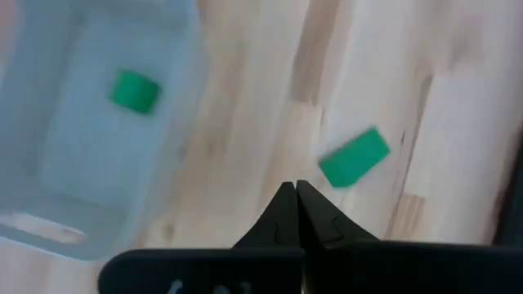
How wide must the gripper open to fit around the small green block at column 347, row 163?
Answer:
31 mm
how long the small green block at column 347, row 163 in real life
Answer:
61 mm
Depth reading at the small green block at column 347, row 163?
Answer:
236 mm
